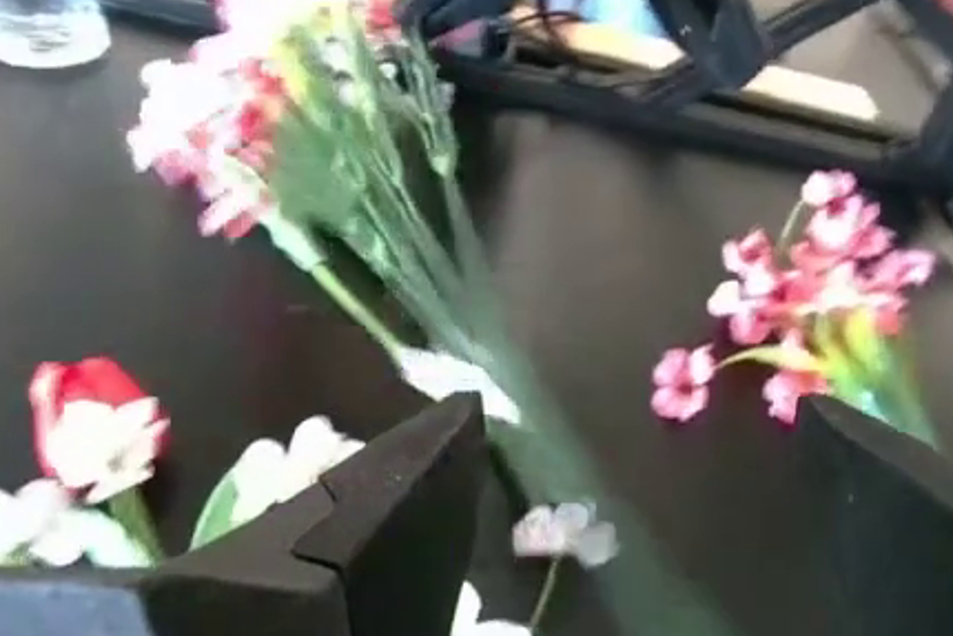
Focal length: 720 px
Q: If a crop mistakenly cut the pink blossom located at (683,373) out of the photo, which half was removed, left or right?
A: Right.
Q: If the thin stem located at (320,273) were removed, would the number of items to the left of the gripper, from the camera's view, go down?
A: Yes.
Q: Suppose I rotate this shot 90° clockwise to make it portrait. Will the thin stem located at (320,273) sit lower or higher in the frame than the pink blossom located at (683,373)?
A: Higher.
